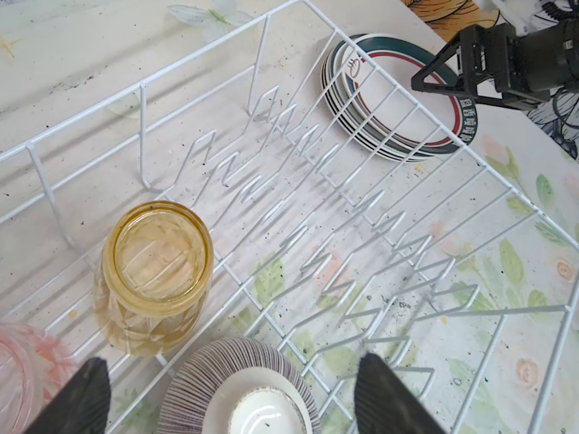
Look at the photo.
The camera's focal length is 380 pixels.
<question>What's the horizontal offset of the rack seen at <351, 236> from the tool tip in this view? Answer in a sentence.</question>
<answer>Lining my fingers up with the rack seen at <351, 236> takes a sideways move of 4.9 inches to the right.</answer>
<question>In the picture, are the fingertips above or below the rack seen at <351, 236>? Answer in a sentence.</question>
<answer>In the picture, the fingertips are below the rack seen at <351, 236>.</answer>
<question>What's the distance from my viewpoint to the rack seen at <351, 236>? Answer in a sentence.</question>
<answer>Relative to the camera, the rack seen at <351, 236> sits at a depth of 15.5 inches.</answer>
